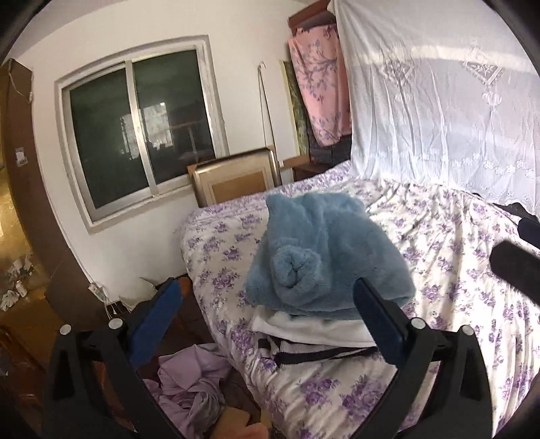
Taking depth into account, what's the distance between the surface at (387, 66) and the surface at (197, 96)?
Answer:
121.2 centimetres
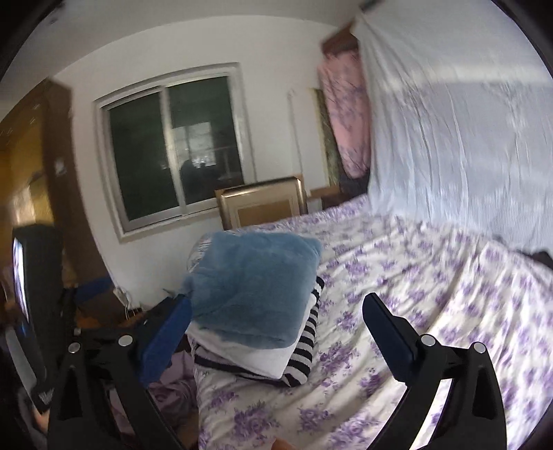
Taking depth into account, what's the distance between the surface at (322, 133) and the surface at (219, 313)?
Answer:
159.3 centimetres
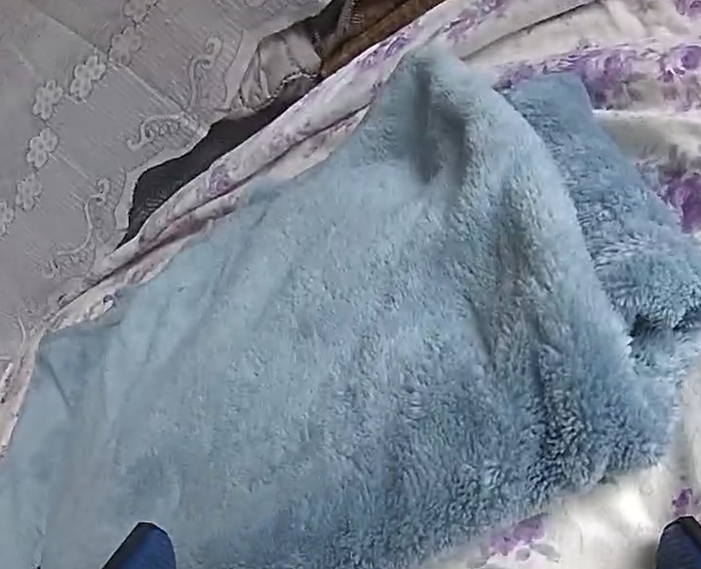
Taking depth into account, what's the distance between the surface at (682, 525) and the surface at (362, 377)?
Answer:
8.6 centimetres
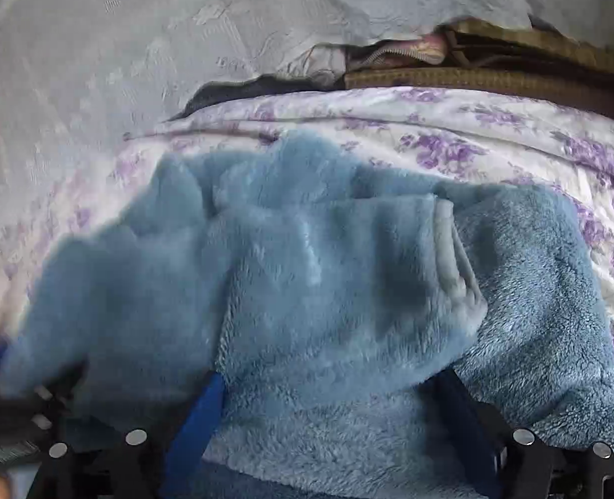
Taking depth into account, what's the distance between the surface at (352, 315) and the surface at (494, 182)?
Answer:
13.6 centimetres
